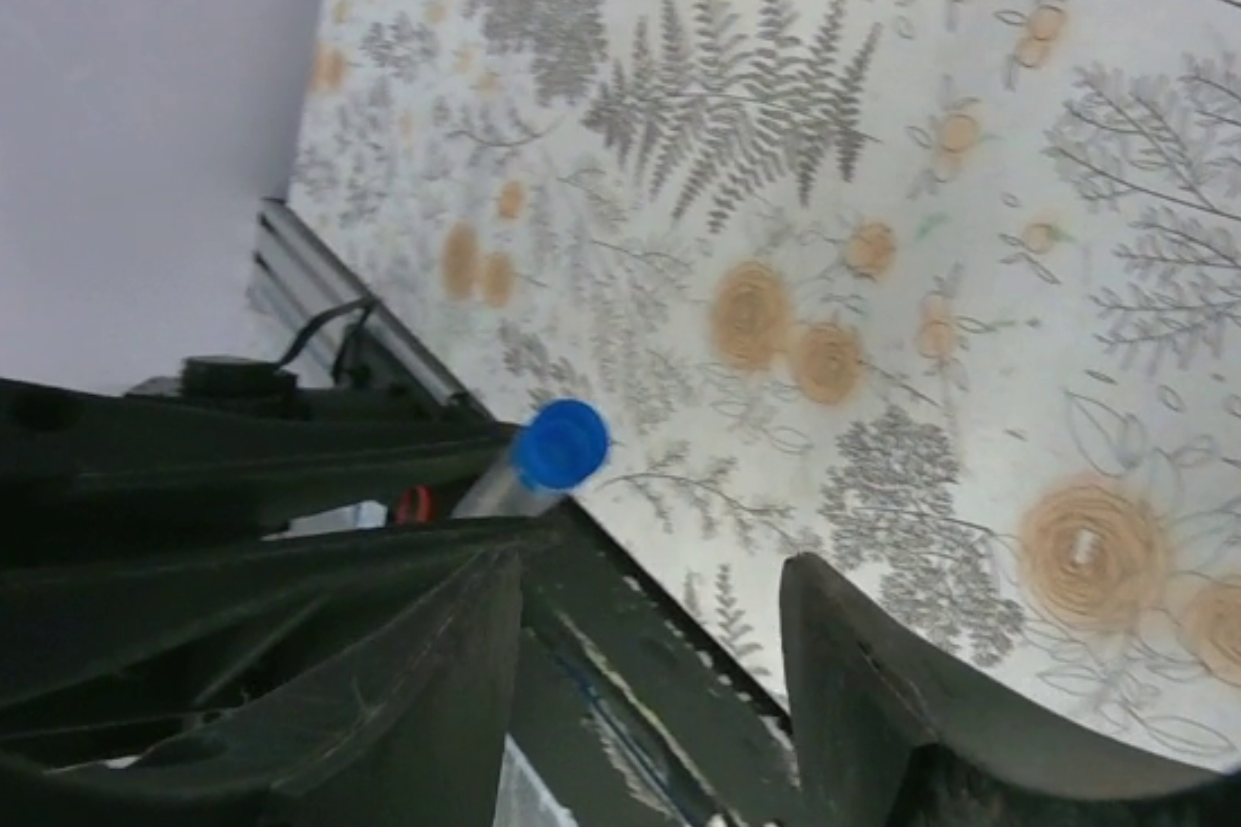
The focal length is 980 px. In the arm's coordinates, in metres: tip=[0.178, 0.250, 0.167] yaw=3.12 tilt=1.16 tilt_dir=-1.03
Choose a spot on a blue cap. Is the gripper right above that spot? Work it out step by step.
Blue cap: pixel (564, 442)
Going straight down, the gripper lands at: (1136, 518)
Gap right in the image ≈ -0.008 m
Gap up in the image ≈ 0.019 m
Image right, in the arm's axes = (cos(yaw), sin(yaw)) = (cos(3.12), sin(3.12)) = (-1.000, 0.022)
Image up, in the arm's axes = (-sin(yaw), cos(yaw)) = (-0.022, -1.000)
Move = gap right * image right + gap up * image up = -0.008 * (-1.000, 0.022) + 0.019 * (-0.022, -1.000) = (0.008, -0.019) m
Goal = tip + move = (0.178, 0.250) + (0.008, -0.019) = (0.186, 0.231) m
Length of the move = sqrt(0.008^2 + (-0.019)^2) = 0.021 m
Lined up (within 0.02 m)? 0.021 >= 0.02, so no
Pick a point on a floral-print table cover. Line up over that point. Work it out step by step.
Floral-print table cover: pixel (915, 188)
Going straight down, the gripper lands at: (1136, 518)
Gap right in the image ≈ -0.065 m
Gap up in the image ≈ 0.099 m
Image right, in the arm's axes = (cos(yaw), sin(yaw)) = (cos(3.12), sin(3.12)) = (-1.000, 0.022)
Image up, in the arm's axes = (-sin(yaw), cos(yaw)) = (-0.022, -1.000)
Move = gap right * image right + gap up * image up = -0.065 * (-1.000, 0.022) + 0.099 * (-0.022, -1.000) = (0.063, -0.100) m
Goal = tip + move = (0.178, 0.250) + (0.063, -0.100) = (0.241, 0.150) m
Length of the move = sqrt(0.063^2 + (-0.100)^2) = 0.118 m
Lined up before moving (within 0.02 m)? 0.118 >= 0.02, so no
